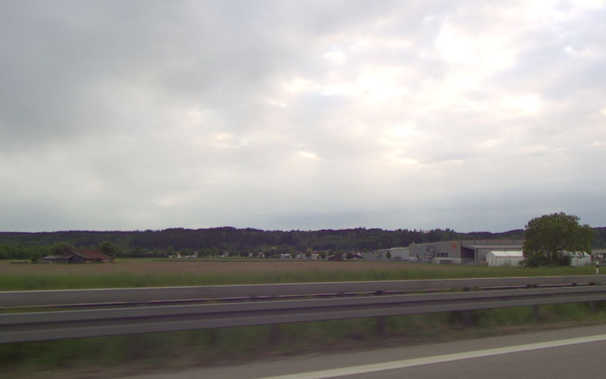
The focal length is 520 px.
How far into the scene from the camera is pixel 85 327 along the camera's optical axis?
5.92 metres

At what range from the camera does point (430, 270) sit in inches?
1240

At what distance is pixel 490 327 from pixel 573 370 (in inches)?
122

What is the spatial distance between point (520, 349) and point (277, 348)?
362 cm

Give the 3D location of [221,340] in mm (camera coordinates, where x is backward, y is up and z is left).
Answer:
(-7075, -2013, 1131)

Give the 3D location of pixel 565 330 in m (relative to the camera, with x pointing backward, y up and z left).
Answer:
(-9.36, -2.49, -4.85)

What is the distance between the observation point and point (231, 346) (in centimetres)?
691

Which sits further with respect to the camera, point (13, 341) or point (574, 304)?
point (574, 304)

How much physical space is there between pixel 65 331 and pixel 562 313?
9764mm

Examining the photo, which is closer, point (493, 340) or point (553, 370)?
point (553, 370)

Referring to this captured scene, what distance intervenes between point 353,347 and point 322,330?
0.95 meters

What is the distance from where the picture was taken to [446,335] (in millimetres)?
8392

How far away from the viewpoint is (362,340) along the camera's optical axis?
312 inches

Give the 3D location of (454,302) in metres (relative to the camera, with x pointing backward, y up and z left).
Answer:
(-8.94, -1.90, -2.66)

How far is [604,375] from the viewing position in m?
5.97

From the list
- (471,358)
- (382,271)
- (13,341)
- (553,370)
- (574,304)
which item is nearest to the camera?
(13,341)

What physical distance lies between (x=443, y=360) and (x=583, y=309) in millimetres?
6368

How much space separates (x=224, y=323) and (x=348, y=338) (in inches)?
88.1

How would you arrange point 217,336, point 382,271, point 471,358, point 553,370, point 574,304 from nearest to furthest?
point 553,370 → point 471,358 → point 217,336 → point 574,304 → point 382,271

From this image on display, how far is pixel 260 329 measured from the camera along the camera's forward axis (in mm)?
7884

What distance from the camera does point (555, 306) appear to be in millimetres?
11405

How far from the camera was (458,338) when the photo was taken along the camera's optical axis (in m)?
8.25
